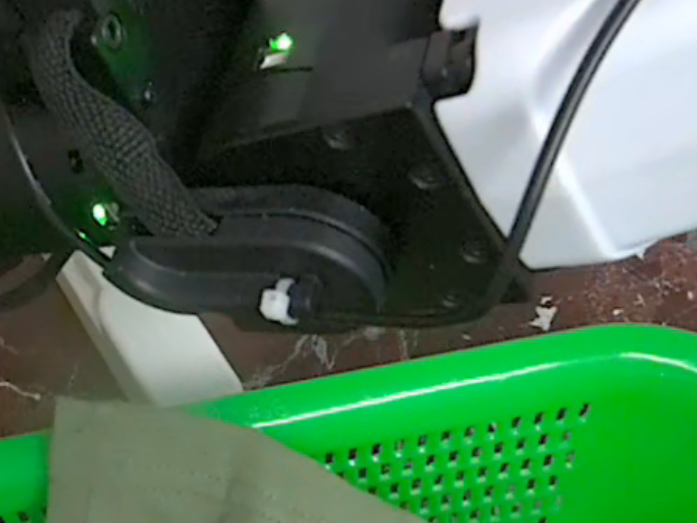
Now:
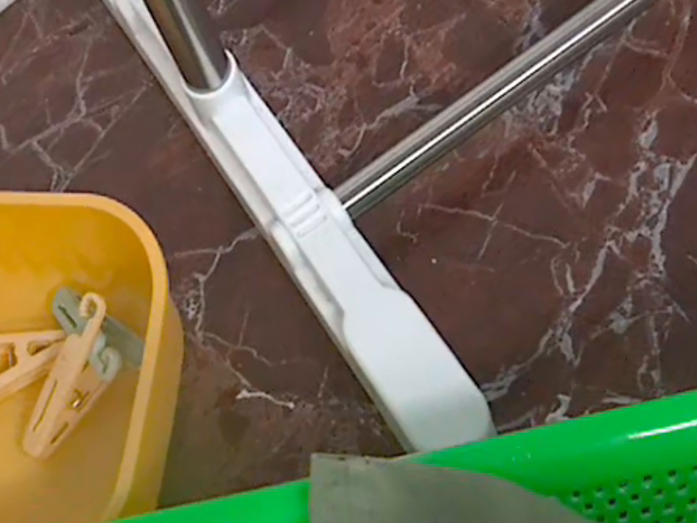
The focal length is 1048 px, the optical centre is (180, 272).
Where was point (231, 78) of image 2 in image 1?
hidden
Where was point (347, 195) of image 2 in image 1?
hidden
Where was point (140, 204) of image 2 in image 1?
out of view
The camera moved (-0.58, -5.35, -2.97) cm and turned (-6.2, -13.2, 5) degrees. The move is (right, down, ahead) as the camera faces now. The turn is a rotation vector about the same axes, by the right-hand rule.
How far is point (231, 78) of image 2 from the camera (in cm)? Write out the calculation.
Match in image 1: hidden, so can't triangulate
Depth by eye ≈ 47.4 cm
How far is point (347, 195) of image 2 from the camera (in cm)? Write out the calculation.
Match in image 1: hidden, so can't triangulate
Depth by eye ≈ 45.2 cm
